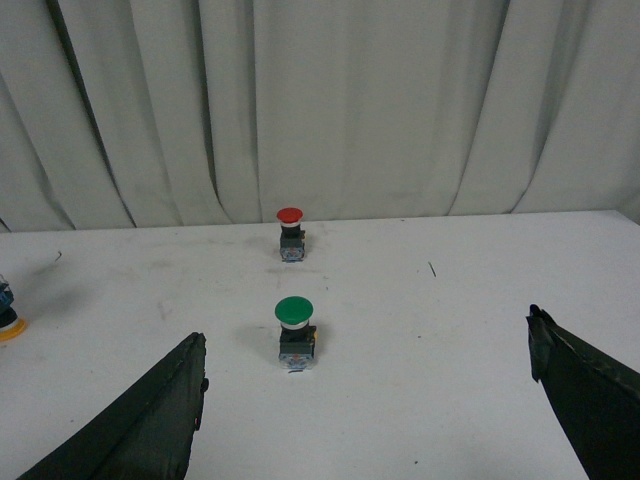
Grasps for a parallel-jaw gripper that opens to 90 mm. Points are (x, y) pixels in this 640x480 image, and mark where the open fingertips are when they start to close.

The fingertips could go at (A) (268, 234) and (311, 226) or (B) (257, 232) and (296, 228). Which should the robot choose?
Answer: A

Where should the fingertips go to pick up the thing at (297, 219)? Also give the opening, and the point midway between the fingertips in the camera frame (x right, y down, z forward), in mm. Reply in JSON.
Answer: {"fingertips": [[272, 232], [310, 231]], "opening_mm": 57, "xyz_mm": [-44, -20, 594]}

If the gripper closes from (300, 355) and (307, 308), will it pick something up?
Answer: Yes

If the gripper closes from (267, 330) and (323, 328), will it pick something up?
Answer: Yes

